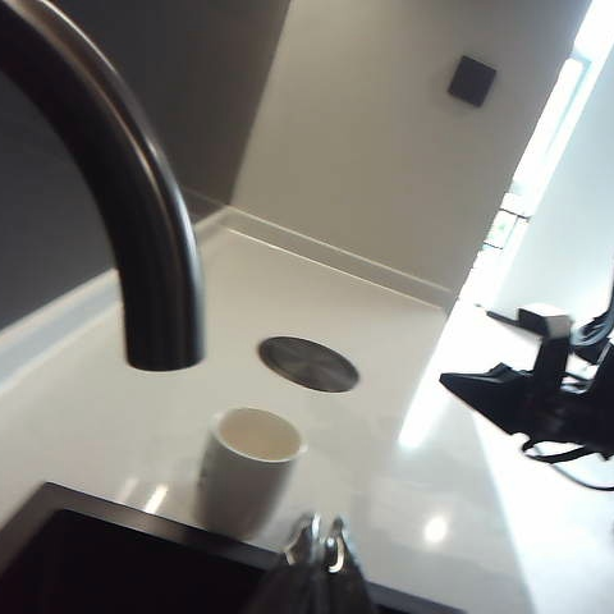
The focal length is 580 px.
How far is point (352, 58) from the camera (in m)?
1.24
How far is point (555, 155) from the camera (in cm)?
368.8
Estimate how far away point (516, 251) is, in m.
3.88
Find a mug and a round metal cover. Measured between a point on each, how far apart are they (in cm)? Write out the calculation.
Mug: pixel (250, 466), depth ≈ 49.6 cm
Round metal cover: pixel (308, 363), depth ≈ 89.1 cm
Gap in the image plane ≈ 4.9 cm
Depth gap = 89.1 − 49.6 = 39.5 cm
Straight-line distance = √(gap in the image plane² + depth gap²) = √(4.9² + 39.5²) = 39.8 cm
